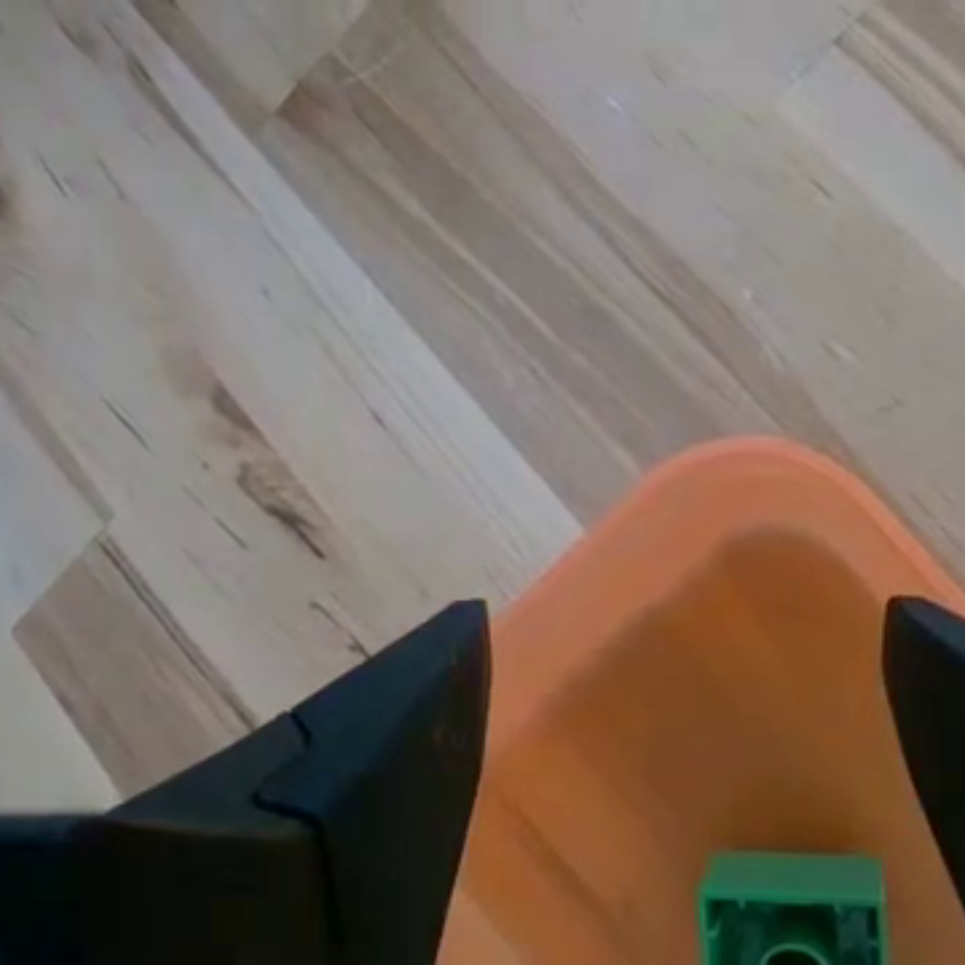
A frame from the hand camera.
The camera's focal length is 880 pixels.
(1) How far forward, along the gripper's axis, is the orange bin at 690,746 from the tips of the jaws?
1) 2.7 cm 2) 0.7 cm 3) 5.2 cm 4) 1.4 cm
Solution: 3)
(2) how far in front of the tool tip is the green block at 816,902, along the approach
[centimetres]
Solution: 1.4 cm.
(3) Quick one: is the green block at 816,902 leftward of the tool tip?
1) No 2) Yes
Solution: 1)
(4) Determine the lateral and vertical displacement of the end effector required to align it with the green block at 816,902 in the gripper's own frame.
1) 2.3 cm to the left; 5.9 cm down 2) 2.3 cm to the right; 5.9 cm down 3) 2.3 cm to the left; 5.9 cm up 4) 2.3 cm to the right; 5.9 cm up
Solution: 2)
